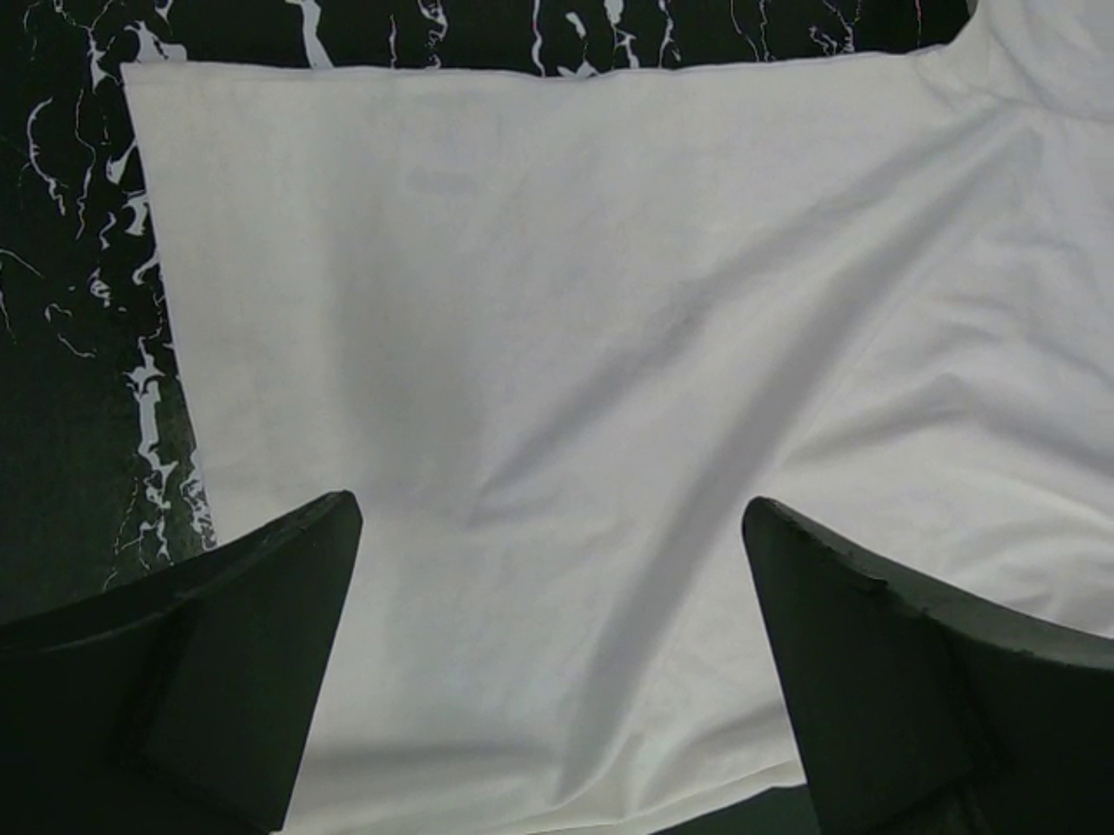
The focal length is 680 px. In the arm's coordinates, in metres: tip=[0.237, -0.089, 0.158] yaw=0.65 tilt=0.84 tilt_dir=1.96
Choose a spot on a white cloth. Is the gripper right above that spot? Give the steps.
White cloth: at (592, 383)
Where the gripper would land: (457, 444)
Gap right in the picture ≈ 0.060 m
Gap up in the picture ≈ 0.027 m
Picture right, in the arm's axes = (cos(yaw), sin(yaw)) = (cos(0.65), sin(0.65)) = (0.796, 0.605)
Picture up, in the arm's axes = (-sin(yaw), cos(yaw)) = (-0.605, 0.796)
Move = gap right · picture right + gap up · picture up = 0.060 · (0.796, 0.605) + 0.027 · (-0.605, 0.796) = (0.031, 0.058) m
Goal = tip + move = (0.237, -0.089) + (0.031, 0.058) = (0.268, -0.031) m
Distance to move = √(0.031² + 0.058²) = 0.066 m
Lined up (within 0.02 m)? 0.066 ≥ 0.02, so no
